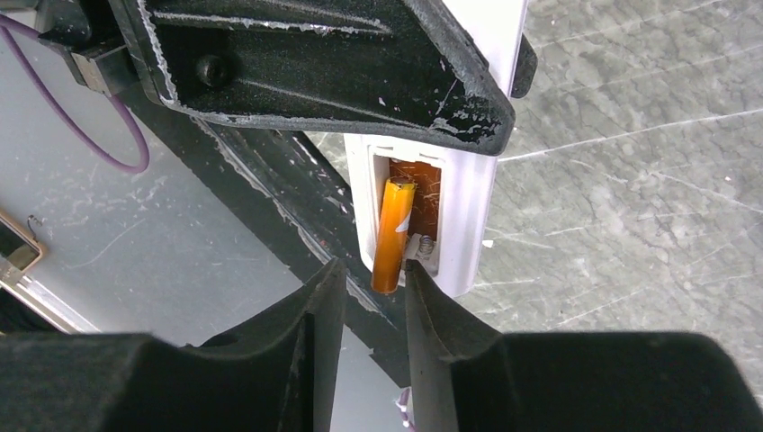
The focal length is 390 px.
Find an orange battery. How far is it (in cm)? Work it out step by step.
Position in the image: (399, 189)
Edges: (377, 233), (407, 238)
Apparent size = √((407 − 377)² + (238 − 233)²) = 30 px
Physical size ≈ 1.0 cm
Depth = focal length × physical size ÷ apparent size = 390 × 1.0 ÷ 30 = 13.0 cm
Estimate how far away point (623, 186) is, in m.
0.304
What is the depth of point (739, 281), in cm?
32.2
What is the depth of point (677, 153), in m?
0.283
